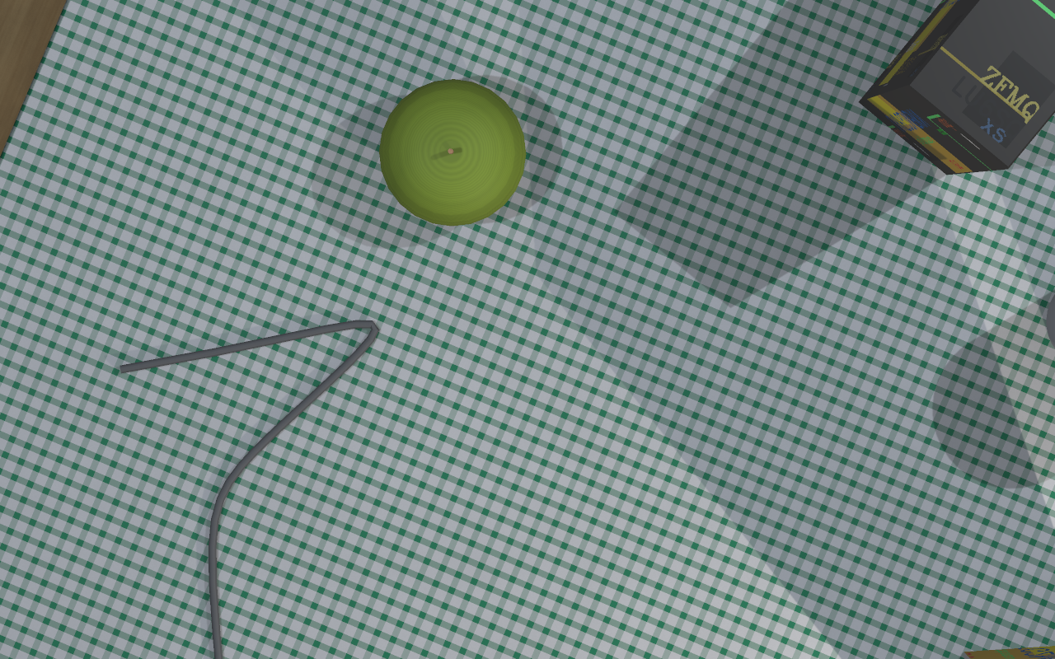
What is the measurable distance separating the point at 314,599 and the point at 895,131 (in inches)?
14.92

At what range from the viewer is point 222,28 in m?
1.573

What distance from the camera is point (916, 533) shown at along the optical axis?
5.190 ft

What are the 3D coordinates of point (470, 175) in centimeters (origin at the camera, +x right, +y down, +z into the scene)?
(-2.8, -7.5, 151.0)

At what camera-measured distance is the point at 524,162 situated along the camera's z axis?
5.041 ft

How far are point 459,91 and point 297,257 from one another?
12.9 centimetres

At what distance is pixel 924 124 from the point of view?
1.452 m

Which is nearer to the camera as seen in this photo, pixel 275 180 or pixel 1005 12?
pixel 1005 12

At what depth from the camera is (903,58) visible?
1.509 metres

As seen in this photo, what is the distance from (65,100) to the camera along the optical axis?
1574mm

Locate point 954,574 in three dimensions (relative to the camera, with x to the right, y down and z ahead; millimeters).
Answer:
(218, 125, 1583)

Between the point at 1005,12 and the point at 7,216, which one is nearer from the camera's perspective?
the point at 1005,12

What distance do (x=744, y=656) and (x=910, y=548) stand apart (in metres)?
0.101

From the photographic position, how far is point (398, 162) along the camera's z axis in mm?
1517

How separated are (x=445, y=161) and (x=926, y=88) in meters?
0.258

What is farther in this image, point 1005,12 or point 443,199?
point 443,199

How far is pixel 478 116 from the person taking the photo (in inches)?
59.55

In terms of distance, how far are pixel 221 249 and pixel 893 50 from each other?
35.5 centimetres

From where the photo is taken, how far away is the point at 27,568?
1.583m

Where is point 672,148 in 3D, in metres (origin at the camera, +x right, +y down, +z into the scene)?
(0.073, -0.092, 1.575)

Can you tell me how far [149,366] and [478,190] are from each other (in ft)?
0.651
